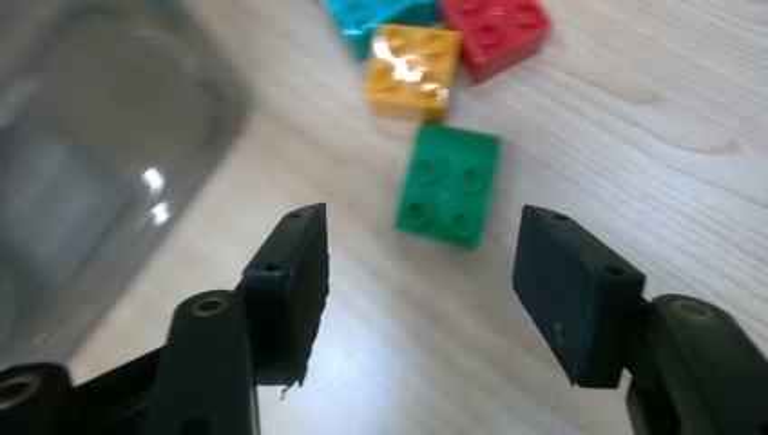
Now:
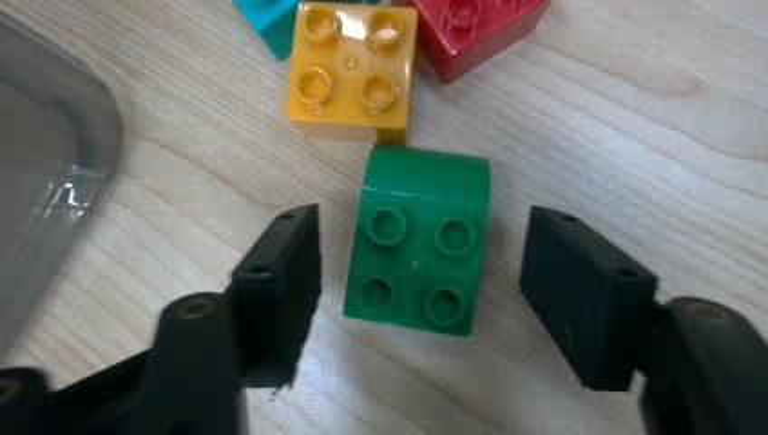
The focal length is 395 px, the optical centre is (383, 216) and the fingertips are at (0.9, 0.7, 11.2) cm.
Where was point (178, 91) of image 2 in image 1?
[289, 78]
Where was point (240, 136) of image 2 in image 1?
[329, 111]
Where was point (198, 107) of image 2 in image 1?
[301, 90]
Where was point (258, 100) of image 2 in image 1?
[344, 87]
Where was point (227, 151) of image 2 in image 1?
[319, 120]
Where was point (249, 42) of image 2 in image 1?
[340, 49]
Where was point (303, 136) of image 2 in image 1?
[373, 114]
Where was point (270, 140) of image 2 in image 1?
[350, 115]
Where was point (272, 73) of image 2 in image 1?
[355, 70]
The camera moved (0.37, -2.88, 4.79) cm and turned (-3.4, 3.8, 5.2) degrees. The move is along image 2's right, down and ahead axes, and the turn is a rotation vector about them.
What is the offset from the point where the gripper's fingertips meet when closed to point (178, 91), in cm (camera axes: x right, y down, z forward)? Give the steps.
Match in image 1: (289, 78)
Lens distortion: small
With the camera's turn undone = (289, 78) rotated by (3.4, -3.8, -5.2) degrees = (245, 59)
Disparity in x = 245 - 178 = 67 px
Pixels from centre = 245 - 383 = -138 px
Depth = (focal length × move right - pixels from centre × move ahead) / disparity = (395 × 0.37 - (-138) × 4.79) / 67 = (146.15 - (-661.02)) / 67 = 807.17 / 67 = 12.0 cm
Right of the camera = (x - centre x) × depth / focal length = (178 - 383) × 12.0 / 395 = -6.2 cm
Down from the camera = (y - centre y) × depth / focal length = (91 - 216) × 12.0 / 395 = -3.8 cm
From the fingertips = (right, down, depth) - fingertips = (-6.2, -3.8, 12.0) - (0.9, 0.7, 11.2) = (-7.1, -4.5, 0.8) cm
Between the fingers? no
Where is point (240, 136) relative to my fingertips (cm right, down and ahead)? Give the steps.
Match in image 1: (329, 111)
Lens distortion: small
With the camera's turn undone = (329, 111) rotated by (3.4, -3.8, -5.2) degrees = (290, 91)
Disparity in x = 290 - 240 = 50 px
Pixels from centre = 290 - 383 = -93 px
Depth = (focal length × move right - pixels from centre × move ahead) / disparity = (395 × 0.37 - (-93) × 4.79) / 50 = (146.15 - (-445.47)) / 50 = 591.62 / 50 = 11.8 cm
Right of the camera = (x - centre x) × depth / focal length = (240 - 383) × 11.8 / 395 = -4.3 cm
Down from the camera = (y - centre y) × depth / focal length = (136 - 216) × 11.8 / 395 = -2.4 cm
From the fingertips = (right, down, depth) - fingertips = (-4.3, -2.4, 11.8) - (0.9, 0.7, 11.2) = (-5.2, -3.1, 0.6) cm
Between the fingers? no
